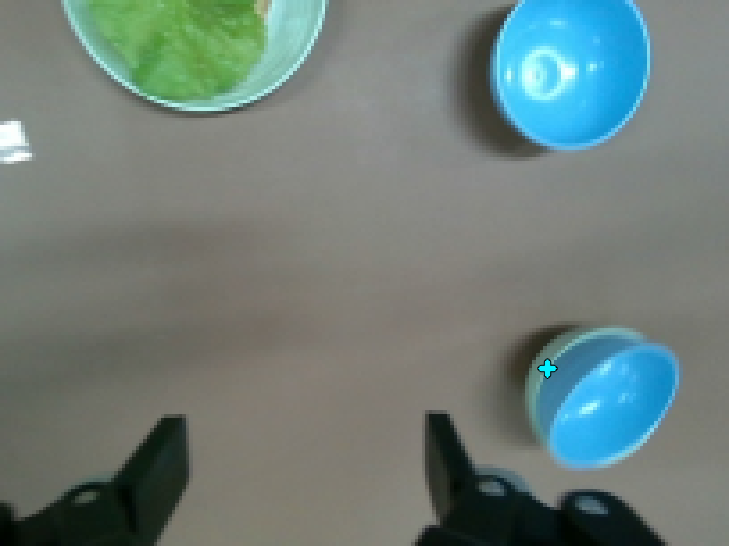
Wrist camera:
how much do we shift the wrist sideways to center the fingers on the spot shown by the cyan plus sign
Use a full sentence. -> The lateral shift required before the jaws line up with the spot shown by the cyan plus sign is 199mm to the right.
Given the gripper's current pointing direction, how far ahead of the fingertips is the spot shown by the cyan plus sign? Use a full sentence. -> Projected onto the approach axis, the distance from the fingertips to the spot shown by the cyan plus sign comes to 281mm.
